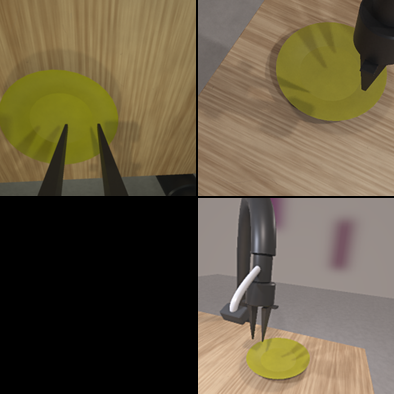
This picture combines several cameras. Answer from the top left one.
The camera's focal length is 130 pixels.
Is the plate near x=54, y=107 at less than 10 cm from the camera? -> nope
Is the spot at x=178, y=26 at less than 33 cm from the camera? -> yep
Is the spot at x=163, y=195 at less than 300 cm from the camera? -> yep
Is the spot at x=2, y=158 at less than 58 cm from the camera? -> yep
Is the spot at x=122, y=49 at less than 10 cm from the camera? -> nope
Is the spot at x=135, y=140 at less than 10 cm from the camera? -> nope
